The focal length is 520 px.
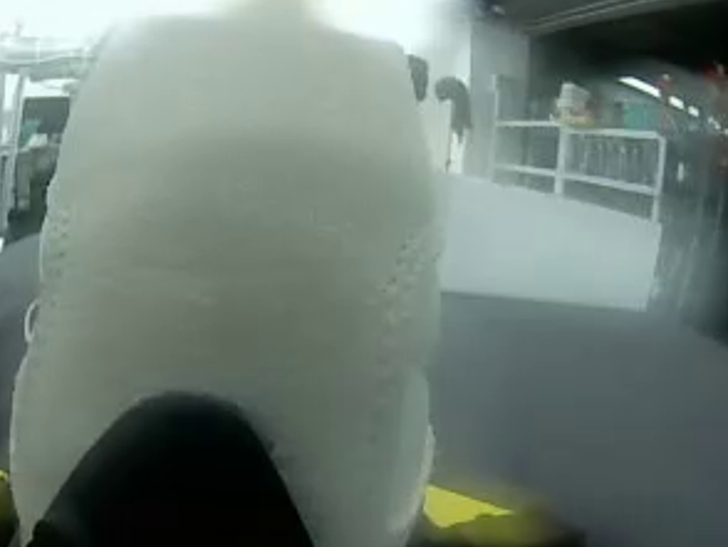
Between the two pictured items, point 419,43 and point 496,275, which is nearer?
point 496,275

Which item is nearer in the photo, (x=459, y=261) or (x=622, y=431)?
(x=622, y=431)

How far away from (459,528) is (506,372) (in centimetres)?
21.6

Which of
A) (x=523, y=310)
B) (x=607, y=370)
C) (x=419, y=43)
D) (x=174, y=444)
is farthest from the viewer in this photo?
(x=419, y=43)

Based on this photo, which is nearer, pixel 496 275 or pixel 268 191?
pixel 268 191

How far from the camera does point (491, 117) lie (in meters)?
5.154

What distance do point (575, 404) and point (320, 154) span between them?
0.783 ft

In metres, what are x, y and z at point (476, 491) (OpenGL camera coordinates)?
(0.043, -0.073, -0.168)

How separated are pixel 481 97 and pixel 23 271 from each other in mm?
5314

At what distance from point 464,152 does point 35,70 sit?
419.5 cm

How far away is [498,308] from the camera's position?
0.426 m

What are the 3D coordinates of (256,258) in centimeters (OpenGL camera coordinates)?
(-1.4, 0.2, -6.6)

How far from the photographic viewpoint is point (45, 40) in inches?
58.30

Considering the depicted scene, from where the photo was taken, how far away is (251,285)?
2.61 inches

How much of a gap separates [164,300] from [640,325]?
509mm

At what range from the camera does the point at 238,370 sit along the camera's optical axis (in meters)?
0.066

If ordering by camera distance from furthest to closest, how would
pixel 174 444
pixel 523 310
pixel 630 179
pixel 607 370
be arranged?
pixel 630 179 → pixel 523 310 → pixel 607 370 → pixel 174 444

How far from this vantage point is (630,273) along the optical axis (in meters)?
0.521

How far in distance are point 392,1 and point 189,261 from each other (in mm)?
5331

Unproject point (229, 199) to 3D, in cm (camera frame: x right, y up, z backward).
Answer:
(-1.7, 1.0, -6.5)

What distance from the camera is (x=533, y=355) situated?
1.064ft

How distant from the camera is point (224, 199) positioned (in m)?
0.065

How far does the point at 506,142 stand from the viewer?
204.43 inches
